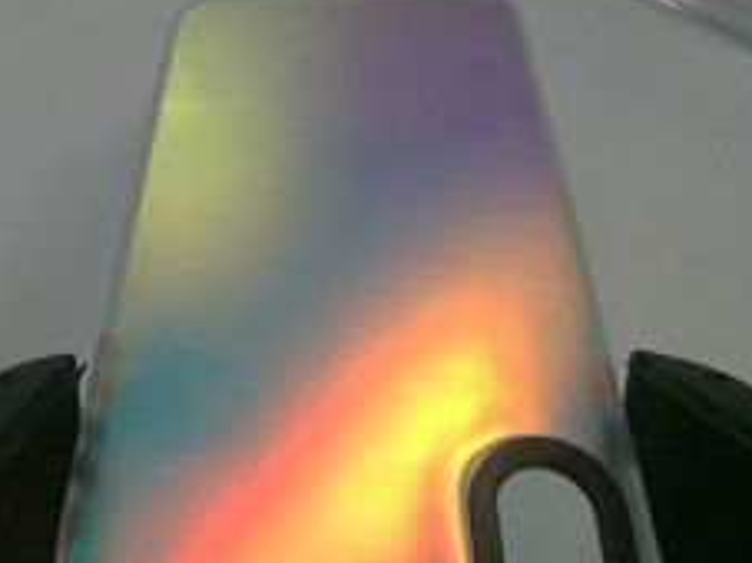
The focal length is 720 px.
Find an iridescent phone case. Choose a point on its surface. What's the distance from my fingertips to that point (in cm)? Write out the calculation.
Where the fingertips would meet: pixel (333, 402), depth: about 11.4 cm
Iridescent phone case: pixel (352, 362), depth: about 9.2 cm
Ahead = object depth - fingertip depth = 9.2 - 11.4 = -2.2 cm
Right of the fingertips: about 0.1 cm
Down from the fingertips: about -0.6 cm
Total distance = sqrt(ahead^2 + right^2 + down^2) = sqrt((-2.2)^2 + 0.1^2 + (-0.6)^2) = 2.3 cm
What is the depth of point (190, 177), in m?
0.115
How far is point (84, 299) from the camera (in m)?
0.187
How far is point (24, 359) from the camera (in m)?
0.178
